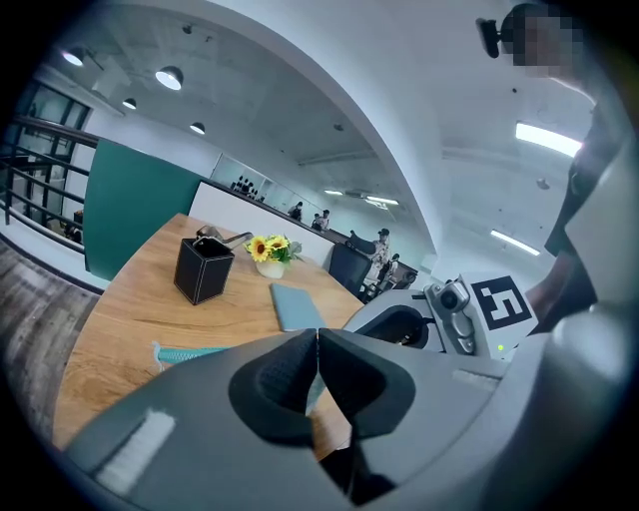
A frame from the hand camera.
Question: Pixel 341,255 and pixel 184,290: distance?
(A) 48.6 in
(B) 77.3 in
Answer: (A)

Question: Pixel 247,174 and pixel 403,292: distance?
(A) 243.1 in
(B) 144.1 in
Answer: (A)

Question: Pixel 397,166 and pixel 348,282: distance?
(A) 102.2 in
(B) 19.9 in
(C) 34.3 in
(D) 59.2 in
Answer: (D)

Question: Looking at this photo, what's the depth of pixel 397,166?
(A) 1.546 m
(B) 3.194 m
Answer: (A)

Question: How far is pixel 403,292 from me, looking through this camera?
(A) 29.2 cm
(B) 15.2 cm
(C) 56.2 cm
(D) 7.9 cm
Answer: (B)

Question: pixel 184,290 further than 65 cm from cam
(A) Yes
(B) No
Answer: (B)

